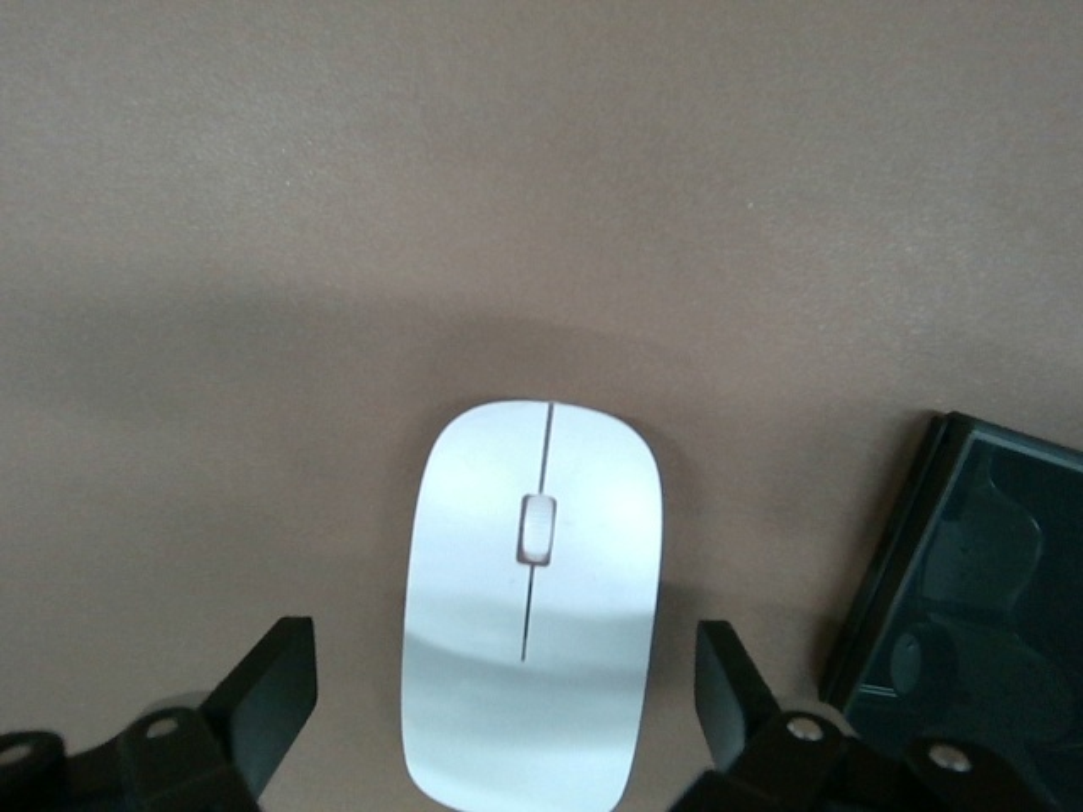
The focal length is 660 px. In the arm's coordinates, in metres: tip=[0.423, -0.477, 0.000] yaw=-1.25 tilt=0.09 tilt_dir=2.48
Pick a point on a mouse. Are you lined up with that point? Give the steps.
Mouse: at (533, 611)
Where the gripper would land: (505, 661)
Offset right in the picture ≈ 0.009 m
Offset up in the picture ≈ 0.022 m
Picture right, in the arm's axes = (cos(yaw), sin(yaw)) = (cos(-1.25), sin(-1.25)) = (0.315, -0.949)
Picture up, in the arm's axes = (-sin(yaw), cos(yaw)) = (0.949, 0.315)
Move = offset right · picture right + offset up · picture up = 0.009 · (0.315, -0.949) + 0.022 · (0.949, 0.315) = (0.024, -0.002) m
New position = tip + move = (0.423, -0.477) + (0.024, -0.002) = (0.447, -0.479) m
Distance to move = √(0.024² + (-0.002)²) = 0.024 m
Lined up (within 0.02 m)? 0.024 ≥ 0.02, so no
